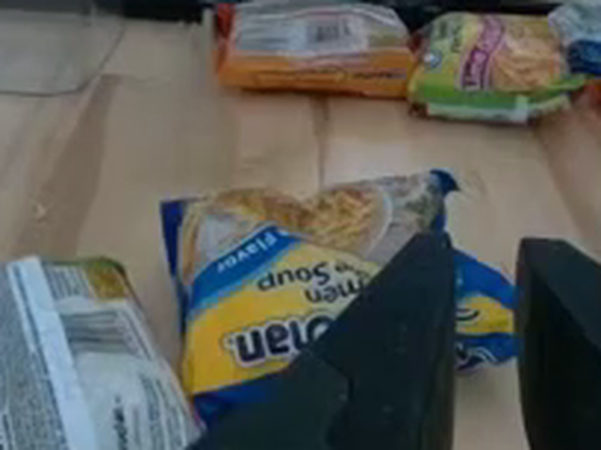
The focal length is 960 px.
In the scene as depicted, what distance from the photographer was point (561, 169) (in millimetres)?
542

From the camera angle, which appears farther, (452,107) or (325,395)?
(452,107)

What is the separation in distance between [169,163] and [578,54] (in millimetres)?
298

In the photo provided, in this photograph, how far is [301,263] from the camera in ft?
1.129

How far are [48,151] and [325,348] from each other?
462 millimetres

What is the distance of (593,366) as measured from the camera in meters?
0.077

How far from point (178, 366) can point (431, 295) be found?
0.959ft

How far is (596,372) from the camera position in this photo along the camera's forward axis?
76 millimetres

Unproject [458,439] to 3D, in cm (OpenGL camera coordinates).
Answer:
(5.7, -7.6, -34.5)

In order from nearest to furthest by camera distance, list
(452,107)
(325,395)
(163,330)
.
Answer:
(325,395) < (163,330) < (452,107)

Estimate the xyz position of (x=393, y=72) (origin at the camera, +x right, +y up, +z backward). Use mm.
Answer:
(61, 100, -615)

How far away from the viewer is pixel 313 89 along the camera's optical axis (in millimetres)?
614

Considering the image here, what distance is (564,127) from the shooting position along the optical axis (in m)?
0.595

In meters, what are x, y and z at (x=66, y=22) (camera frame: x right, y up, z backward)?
(-0.167, 0.148, -0.700)

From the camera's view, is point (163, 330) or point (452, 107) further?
point (452, 107)

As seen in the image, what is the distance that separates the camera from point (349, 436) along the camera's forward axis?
0.209 feet

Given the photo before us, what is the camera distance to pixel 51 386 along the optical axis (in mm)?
299

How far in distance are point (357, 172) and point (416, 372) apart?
17.87 inches

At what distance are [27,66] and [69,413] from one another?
0.379 metres

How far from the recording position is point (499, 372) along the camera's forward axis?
37.9 cm

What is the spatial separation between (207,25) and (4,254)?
0.332 m

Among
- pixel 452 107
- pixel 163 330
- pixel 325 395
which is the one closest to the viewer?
pixel 325 395
